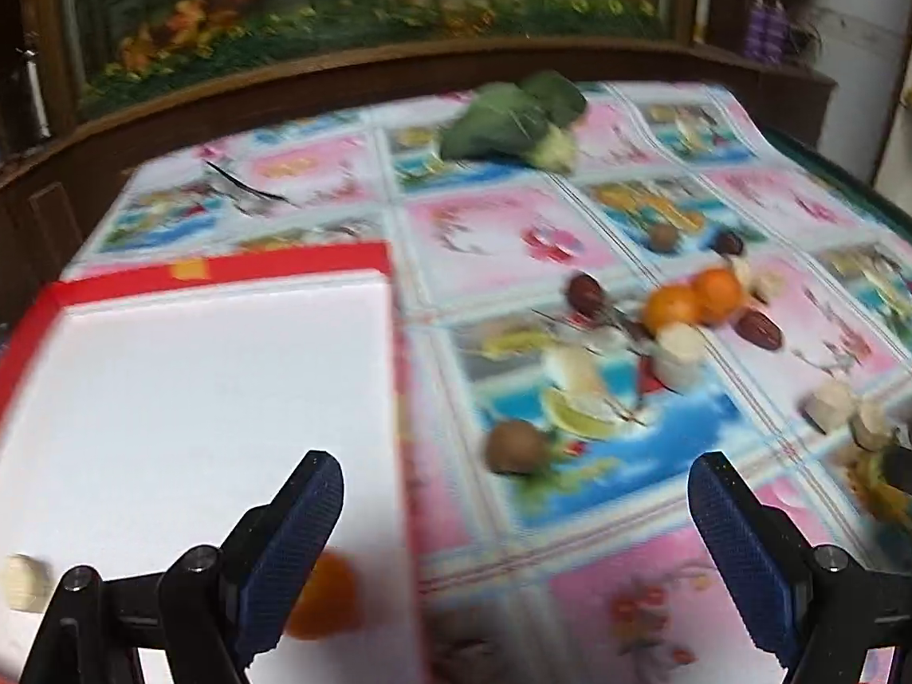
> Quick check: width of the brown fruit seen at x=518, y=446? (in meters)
0.024
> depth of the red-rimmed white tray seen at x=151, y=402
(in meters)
0.193
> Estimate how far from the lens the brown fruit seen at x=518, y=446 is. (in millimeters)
181
